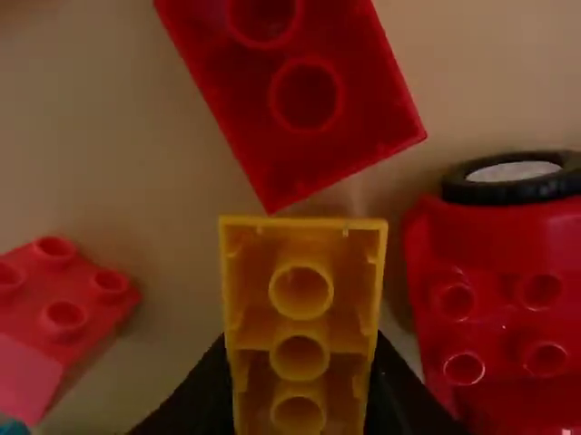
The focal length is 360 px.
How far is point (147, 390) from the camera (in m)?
0.114
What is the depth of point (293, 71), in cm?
6.1
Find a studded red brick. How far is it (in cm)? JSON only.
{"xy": [68, 304], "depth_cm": 7.9}
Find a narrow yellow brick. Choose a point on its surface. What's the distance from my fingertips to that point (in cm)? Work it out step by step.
Where the fingertips would meet: at (300, 349), depth ≈ 9.5 cm
Narrow yellow brick: at (300, 290), depth ≈ 7.4 cm
Ahead = object depth - fingertip depth = 7.4 - 9.5 = -2.1 cm
Right of the fingertips ≈ 0.0 cm
Down from the fingertips ≈ -2.0 cm
Straight-line distance = √(ahead² + right² + down²) = √((-2.1)² + 0.0² + (-2.0)²) = 2.9 cm
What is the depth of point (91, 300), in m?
0.086
